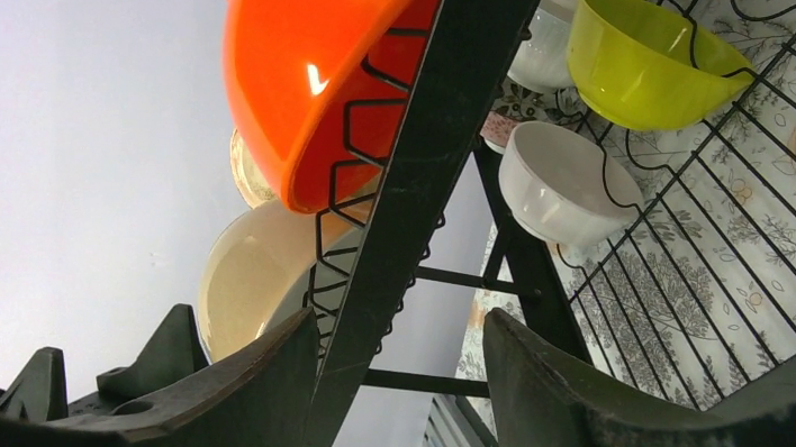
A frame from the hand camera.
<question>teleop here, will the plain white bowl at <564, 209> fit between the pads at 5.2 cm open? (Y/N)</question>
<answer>N</answer>
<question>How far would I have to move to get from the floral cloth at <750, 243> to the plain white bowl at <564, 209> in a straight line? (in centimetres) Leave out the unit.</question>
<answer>10.9</answer>
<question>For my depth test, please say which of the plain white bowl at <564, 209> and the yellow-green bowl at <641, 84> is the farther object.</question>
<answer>plain white bowl</answer>
